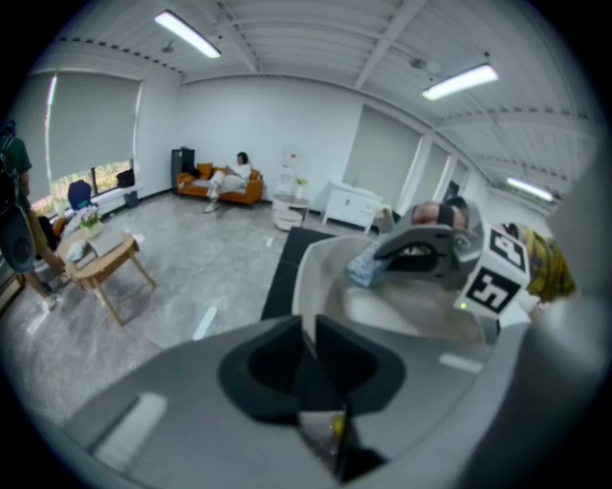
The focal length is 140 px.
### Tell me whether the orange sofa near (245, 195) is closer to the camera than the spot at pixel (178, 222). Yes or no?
no

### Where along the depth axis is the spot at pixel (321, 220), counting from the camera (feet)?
Estimated at 9ft.

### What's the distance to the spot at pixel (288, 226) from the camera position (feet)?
Looks like 7ft.

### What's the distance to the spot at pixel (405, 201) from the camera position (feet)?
Approximately 9ft.

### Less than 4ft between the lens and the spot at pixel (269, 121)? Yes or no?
no

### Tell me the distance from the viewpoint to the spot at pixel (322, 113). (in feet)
7ft from the camera.

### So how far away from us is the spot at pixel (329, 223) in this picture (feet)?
About 9ft from the camera.

